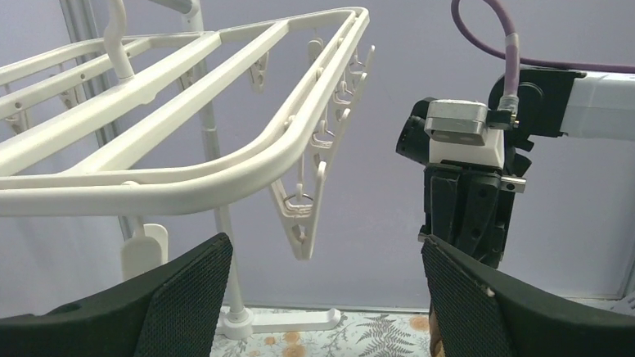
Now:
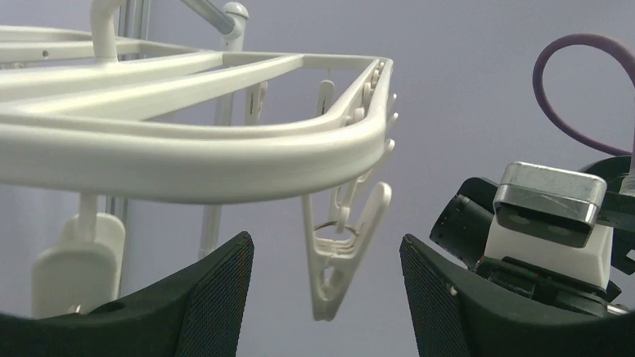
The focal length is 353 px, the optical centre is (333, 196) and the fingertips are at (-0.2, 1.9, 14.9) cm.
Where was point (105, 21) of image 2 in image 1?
[117, 48]
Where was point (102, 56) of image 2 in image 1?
[123, 77]
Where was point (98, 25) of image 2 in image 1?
[113, 52]
